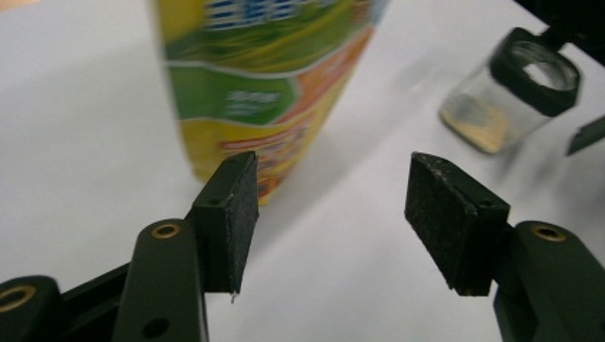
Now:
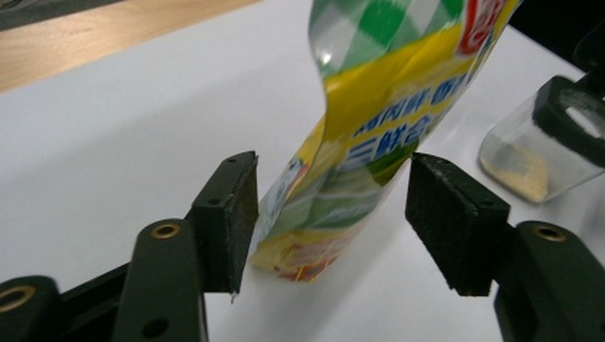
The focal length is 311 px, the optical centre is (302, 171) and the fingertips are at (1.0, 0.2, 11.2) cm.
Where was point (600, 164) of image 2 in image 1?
[548, 114]
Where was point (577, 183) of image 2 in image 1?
[527, 132]
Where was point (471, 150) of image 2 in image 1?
[434, 102]
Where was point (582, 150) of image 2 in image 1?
[535, 102]
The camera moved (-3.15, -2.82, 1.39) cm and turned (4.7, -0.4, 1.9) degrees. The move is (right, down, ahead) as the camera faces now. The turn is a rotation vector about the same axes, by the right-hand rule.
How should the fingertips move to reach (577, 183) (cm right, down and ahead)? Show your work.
Match in image 1: (527, 132)
Lens distortion: small
Corrected for the turn = (527, 132) rotated by (-4.7, 0.4, -1.9) degrees = (528, 150)
Disparity in x = 528 - 577 = -49 px
Pixels from centre = 528 - 302 = 226 px
Depth = (focal length * move right - pixels from centre * move ahead) / disparity = (311 * (-3.15) - 226 * 1.39) / (-49) = (-979.65 - 314.14) / (-49) = -1293.79 / (-49) = 26.4 cm
Right of the camera ~ 23.6 cm
Down from the camera ~ 1.0 cm
From the fingertips = (right, down, depth) - fingertips = (23.6, 1.0, 26.4) - (1.0, 0.2, 11.2) = (22.6, 0.8, 15.2) cm
Between the fingers? no
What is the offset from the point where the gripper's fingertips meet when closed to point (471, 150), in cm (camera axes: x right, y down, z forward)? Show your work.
Match in image 1: (434, 102)
Lens distortion: small
Corrected for the turn = (434, 102) rotated by (-4.7, 0.4, -1.9) degrees = (433, 124)
Disparity in x = 433 - 471 = -38 px
Pixels from centre = 433 - 302 = 131 px
Depth = (focal length * move right - pixels from centre * move ahead) / disparity = (311 * (-3.15) - 131 * 1.39) / (-38) = (-979.65 - 182.09) / (-38) = -1161.74 / (-38) = 30.6 cm
Right of the camera = (x - centre x) * depth / focal length = (471 - 302) * 30.6 / 311 = 16.6 cm
Down from the camera = (y - centre y) * depth / focal length = (150 - 171) * 30.6 / 311 = -2.1 cm
From the fingertips = (right, down, depth) - fingertips = (16.6, -2.1, 30.6) - (1.0, 0.2, 11.2) = (15.6, -2.3, 19.4) cm
Between the fingers? no
